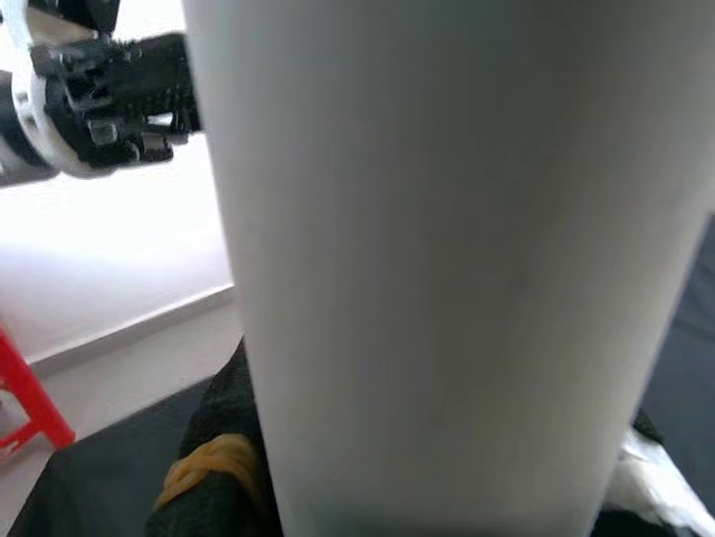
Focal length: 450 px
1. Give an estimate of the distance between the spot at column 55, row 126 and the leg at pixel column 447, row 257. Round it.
0.23 metres
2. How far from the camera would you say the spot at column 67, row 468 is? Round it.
0.28 metres
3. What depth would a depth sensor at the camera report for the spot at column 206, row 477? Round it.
0.06 metres
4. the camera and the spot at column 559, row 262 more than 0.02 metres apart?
yes
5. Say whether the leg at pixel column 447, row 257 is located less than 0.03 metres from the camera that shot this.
no
